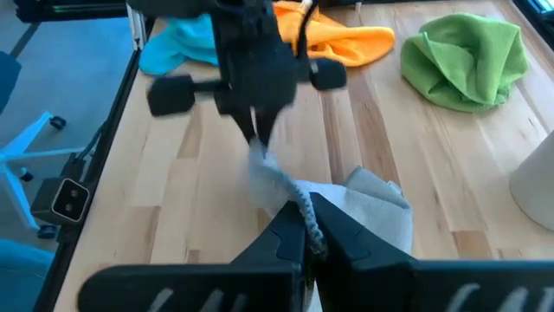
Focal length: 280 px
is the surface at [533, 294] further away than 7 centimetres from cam No
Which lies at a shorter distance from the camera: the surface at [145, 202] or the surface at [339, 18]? The surface at [145, 202]
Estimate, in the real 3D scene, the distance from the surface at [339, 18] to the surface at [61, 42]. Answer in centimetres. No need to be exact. About 228 centimetres
